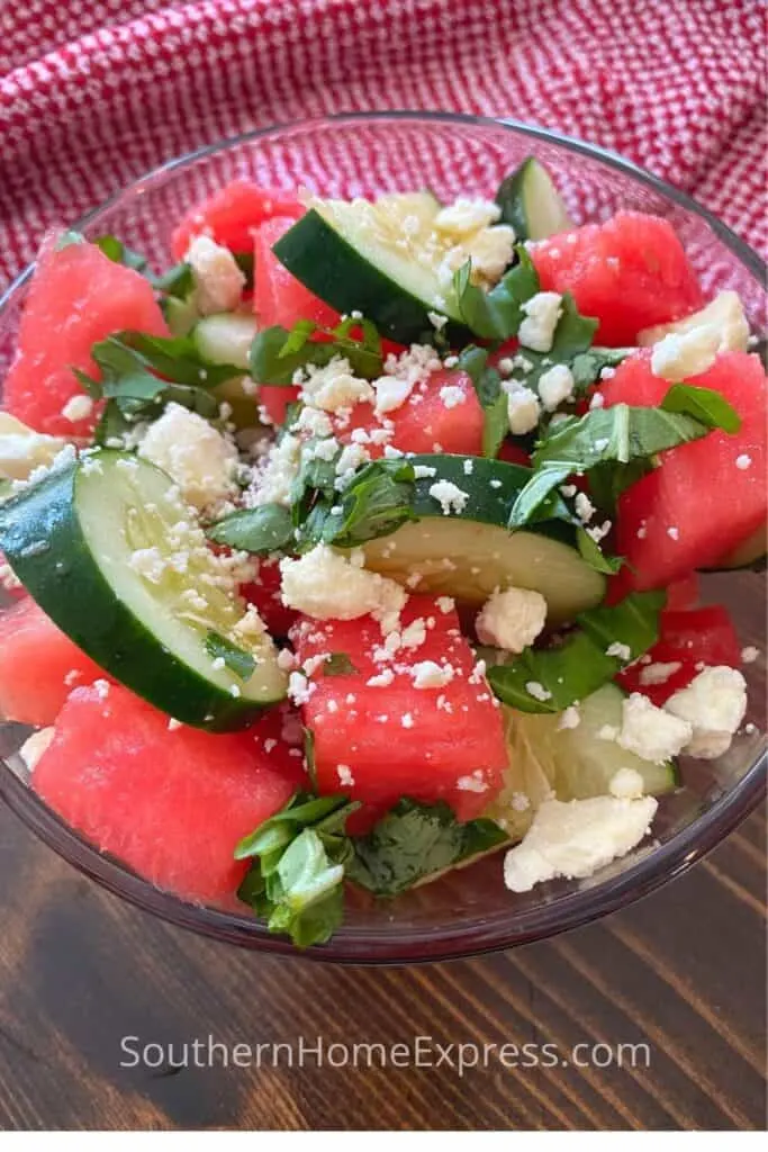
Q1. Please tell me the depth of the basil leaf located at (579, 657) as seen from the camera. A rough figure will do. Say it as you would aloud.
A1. thirty centimetres

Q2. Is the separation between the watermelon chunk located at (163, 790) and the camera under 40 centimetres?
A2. yes

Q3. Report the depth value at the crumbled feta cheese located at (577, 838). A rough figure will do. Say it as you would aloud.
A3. twenty-nine centimetres

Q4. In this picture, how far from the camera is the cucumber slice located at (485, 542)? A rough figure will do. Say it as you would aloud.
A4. twenty-nine centimetres

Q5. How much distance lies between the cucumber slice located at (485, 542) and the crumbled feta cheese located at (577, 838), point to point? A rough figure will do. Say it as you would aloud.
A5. five centimetres

